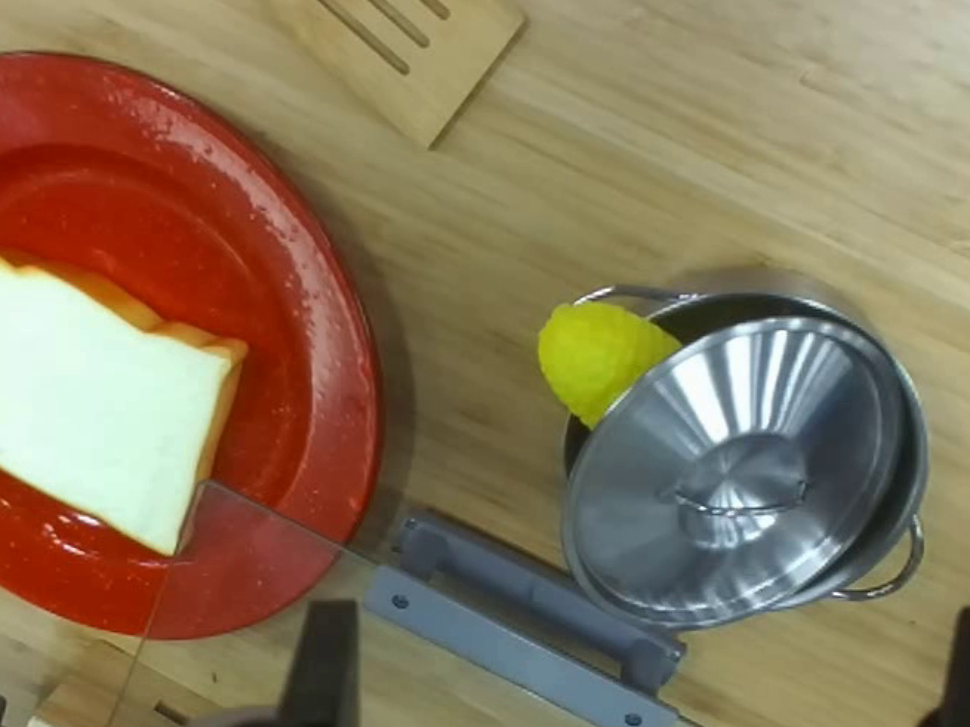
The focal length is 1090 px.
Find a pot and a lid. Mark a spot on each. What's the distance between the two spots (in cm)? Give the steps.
Pot: at (912, 431), depth ≈ 36.1 cm
Lid: at (652, 513), depth ≈ 35.9 cm
Gap across the image ≈ 9.1 cm
Depth gap = 36.1 - 35.9 = 0.2 cm
Straight-line distance = √(gap across the image² + depth gap²) = √(9.1² + 0.2²) = 9.1 cm
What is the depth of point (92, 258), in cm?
45.7
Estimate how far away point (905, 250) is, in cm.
38.7
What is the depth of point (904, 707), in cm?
47.6
